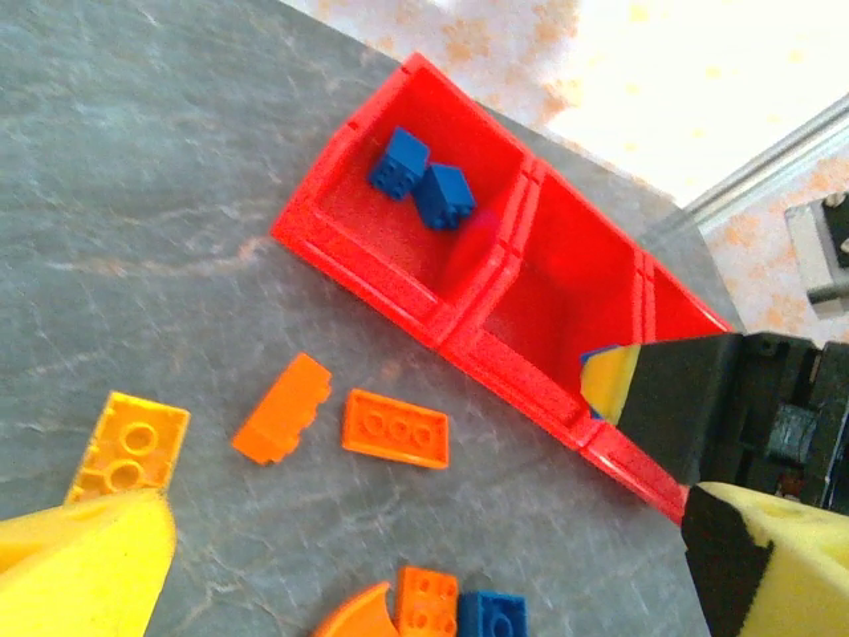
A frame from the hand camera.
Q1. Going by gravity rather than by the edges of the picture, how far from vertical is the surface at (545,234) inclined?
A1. 2 degrees.

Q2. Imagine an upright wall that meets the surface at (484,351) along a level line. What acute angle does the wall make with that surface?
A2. 44 degrees.

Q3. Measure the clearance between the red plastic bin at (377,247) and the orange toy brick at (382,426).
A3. 1.4 inches.

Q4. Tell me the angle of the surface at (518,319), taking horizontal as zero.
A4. 0 degrees.

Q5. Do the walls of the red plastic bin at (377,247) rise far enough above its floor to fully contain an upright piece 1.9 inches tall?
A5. Yes.

